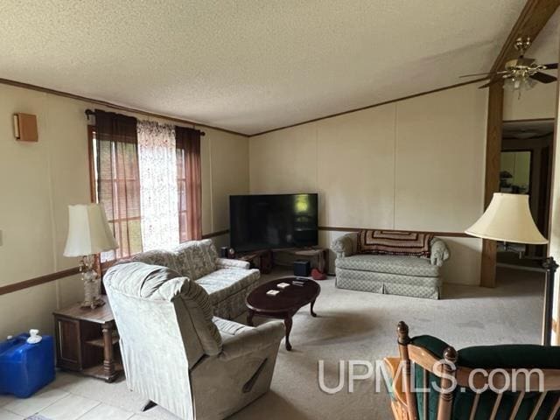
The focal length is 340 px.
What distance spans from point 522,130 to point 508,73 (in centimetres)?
386

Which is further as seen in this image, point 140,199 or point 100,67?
point 140,199

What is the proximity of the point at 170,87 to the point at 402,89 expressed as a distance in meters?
3.24

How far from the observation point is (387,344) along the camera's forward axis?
10.9 feet

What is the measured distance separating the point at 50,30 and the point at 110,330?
84.3 inches

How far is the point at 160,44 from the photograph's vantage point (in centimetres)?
246

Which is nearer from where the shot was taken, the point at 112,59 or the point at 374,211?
the point at 112,59

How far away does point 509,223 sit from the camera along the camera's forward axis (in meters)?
2.08

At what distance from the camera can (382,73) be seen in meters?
4.01

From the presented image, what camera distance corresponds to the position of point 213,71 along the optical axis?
3125 mm

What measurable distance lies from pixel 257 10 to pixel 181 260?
2.74m

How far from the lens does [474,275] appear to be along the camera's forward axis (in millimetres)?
5191

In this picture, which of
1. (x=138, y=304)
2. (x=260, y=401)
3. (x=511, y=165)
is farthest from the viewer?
(x=511, y=165)

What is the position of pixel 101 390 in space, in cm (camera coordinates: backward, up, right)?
(-265, -139, -137)

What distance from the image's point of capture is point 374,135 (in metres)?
5.59

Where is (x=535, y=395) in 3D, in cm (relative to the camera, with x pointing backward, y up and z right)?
(-121, -65, 89)

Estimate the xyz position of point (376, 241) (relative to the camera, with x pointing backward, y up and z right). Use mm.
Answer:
(-5402, -487, 1517)

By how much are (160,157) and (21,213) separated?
5.75 feet

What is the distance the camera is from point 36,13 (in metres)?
1.90

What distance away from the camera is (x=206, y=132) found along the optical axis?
5312 mm

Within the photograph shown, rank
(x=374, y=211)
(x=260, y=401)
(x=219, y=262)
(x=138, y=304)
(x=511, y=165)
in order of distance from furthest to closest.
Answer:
(x=511, y=165), (x=374, y=211), (x=219, y=262), (x=260, y=401), (x=138, y=304)

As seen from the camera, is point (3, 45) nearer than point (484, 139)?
Yes

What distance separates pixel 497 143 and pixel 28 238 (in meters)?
5.69
